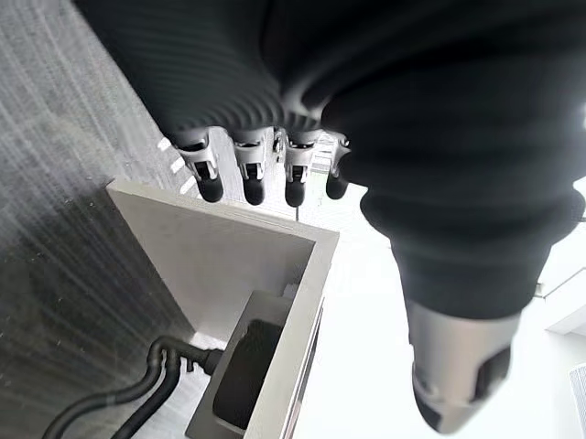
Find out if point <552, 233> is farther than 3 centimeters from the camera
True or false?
True.
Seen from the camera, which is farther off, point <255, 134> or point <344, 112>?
Farther: point <255, 134>
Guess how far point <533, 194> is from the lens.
It's roughly 6 centimeters from the lens.
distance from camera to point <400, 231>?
7 centimeters, roughly.
